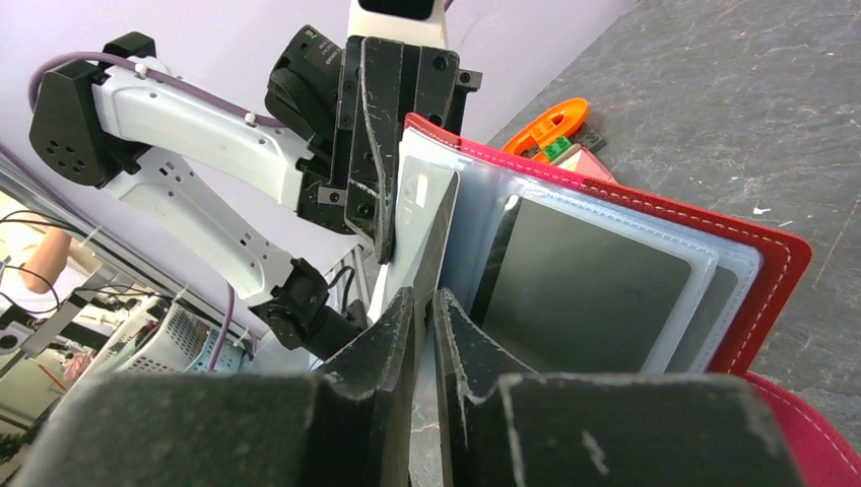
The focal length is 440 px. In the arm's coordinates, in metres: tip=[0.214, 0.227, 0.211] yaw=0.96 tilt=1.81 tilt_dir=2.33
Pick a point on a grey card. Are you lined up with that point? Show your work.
Grey card: at (599, 294)
Spot straight below the gripper: below the picture
Error right in the picture ≈ 0.049 m
Error up in the picture ≈ -0.019 m, ignoring height (the point only appears above the landing spot because of the viewpoint)
Picture right, in the arm's axes = (cos(yaw), sin(yaw)) = (cos(0.96), sin(0.96)) = (0.574, 0.819)
Picture up, in the arm's axes = (-sin(yaw), cos(yaw)) = (-0.819, 0.574)
Move = error right × picture right + error up × picture up = 0.049 × (0.574, 0.819) + (-0.019) × (-0.819, 0.574) = (0.044, 0.029) m
New position = tip + move = (0.214, 0.227) + (0.044, 0.029) = (0.258, 0.256) m
Length of the move = √(0.044² + 0.029²) = 0.053 m
Lined up (within 0.02 m)? 0.053 ≥ 0.02, so no
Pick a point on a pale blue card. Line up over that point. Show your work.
Pale blue card: at (432, 223)
Spot straight below the gripper: below the picture
Error right in the picture ≈ 0.014 m
Error up in the picture ≈ 0.017 m
Picture right, in the arm's axes = (cos(yaw), sin(yaw)) = (cos(0.96), sin(0.96)) = (0.574, 0.819)
Picture up, in the arm's axes = (-sin(yaw), cos(yaw)) = (-0.819, 0.574)
Move = error right × picture right + error up × picture up = 0.014 × (0.574, 0.819) + 0.017 × (-0.819, 0.574) = (-0.006, 0.021) m
New position = tip + move = (0.214, 0.227) + (-0.006, 0.021) = (0.208, 0.248) m
Length of the move = √((-0.006)² + 0.021²) = 0.022 m
Already lined up (within 0.02 m)? 0.022 ≥ 0.02, so no
